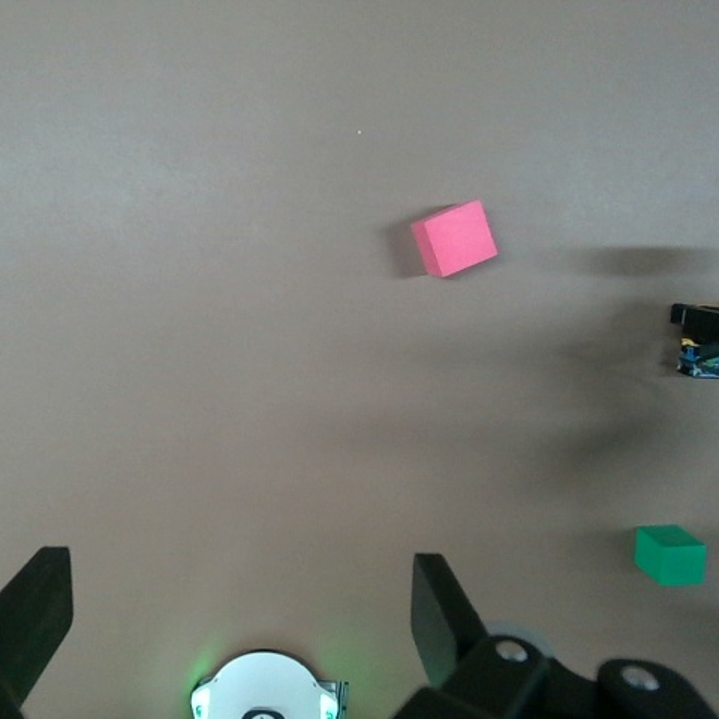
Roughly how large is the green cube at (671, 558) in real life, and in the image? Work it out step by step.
Physical size ≈ 6.9 cm
Edges: (671, 526), (671, 584)
Size in the image = 584 - 526 = 58 px
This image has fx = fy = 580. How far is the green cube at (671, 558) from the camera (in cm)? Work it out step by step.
Depth = focal length · physical size / size in the image = 580 · 6.9 / 58 = 69.0 cm
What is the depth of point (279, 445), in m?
0.686
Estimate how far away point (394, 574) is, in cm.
71.8
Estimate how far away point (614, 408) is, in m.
0.675
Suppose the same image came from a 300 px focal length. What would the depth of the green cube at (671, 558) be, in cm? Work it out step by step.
Depth = focal length · physical size / size in the image = 300 · 6.9 / 58 = 35.7 cm
